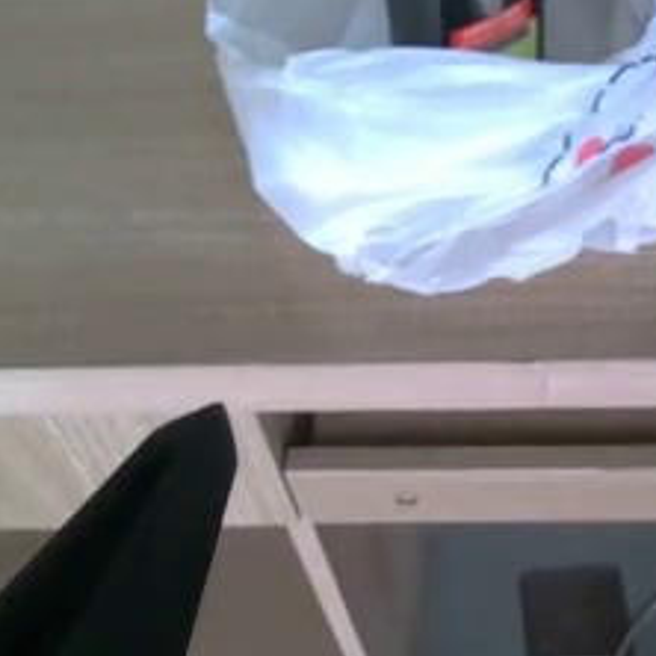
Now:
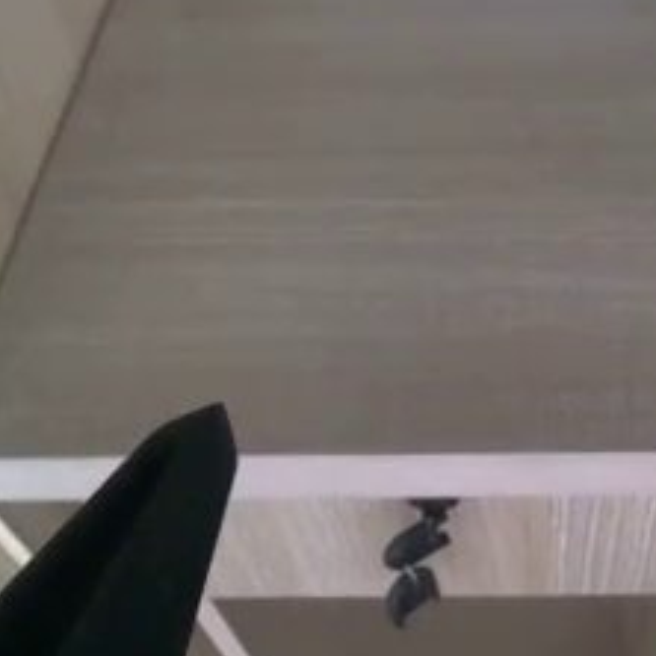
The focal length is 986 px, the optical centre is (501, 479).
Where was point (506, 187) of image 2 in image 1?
[18, 133]
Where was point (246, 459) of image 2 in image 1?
out of view
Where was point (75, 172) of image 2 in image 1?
out of view
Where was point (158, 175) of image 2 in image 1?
out of view
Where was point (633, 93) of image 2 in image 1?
[174, 45]
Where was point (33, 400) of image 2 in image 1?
out of view
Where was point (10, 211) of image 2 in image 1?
out of view
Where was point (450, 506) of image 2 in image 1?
out of view
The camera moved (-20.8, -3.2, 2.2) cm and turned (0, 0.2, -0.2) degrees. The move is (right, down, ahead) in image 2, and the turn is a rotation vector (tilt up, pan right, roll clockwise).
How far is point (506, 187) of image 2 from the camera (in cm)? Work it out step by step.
In image 1: (18, 133)
Lens distortion: small
With the camera's turn undone = (18, 133) rotated by (0, -0.2, 0.2) degrees = (15, 131)
Parallax in x = 15 - 506 = -491 px
Pixels from centre = 15 - 501 = -486 px
Depth = (focal length * move right - pixels from centre * move ahead) / parallax = (986 * (-20.8) - (-486) * 2.2) / (-491) = (-20508.8 - (-1069.2)) / (-491) = -19439.6 / (-491) = 39.6 cm
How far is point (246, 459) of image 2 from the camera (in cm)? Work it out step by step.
In image 1: out of view, so can't triangulate
Depth ~ 32.4 cm
